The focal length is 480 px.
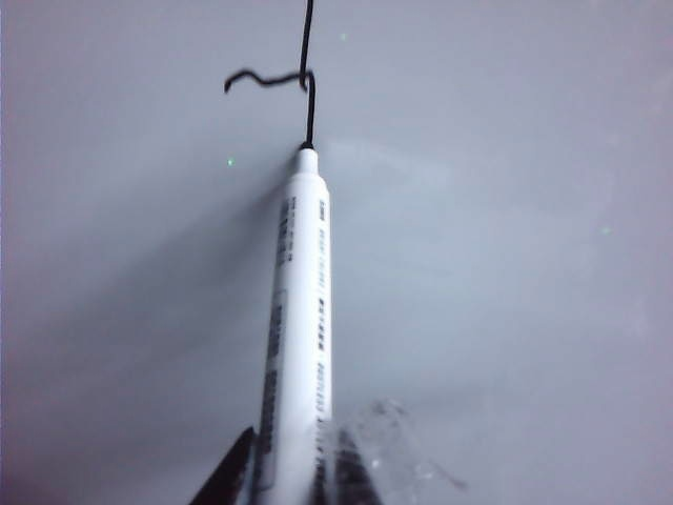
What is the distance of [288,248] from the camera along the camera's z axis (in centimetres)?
12.7

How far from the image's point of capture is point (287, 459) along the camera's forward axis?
9.1 centimetres

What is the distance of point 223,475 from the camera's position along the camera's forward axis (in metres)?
0.08

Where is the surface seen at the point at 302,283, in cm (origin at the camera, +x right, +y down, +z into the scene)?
(-1.0, 0.8, 12.0)

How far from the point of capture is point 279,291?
11.9 cm

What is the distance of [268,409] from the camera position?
100 millimetres

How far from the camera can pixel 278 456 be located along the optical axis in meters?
0.09

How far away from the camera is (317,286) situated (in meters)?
0.12

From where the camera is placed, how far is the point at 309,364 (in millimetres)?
107

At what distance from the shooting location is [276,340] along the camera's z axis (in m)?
0.11
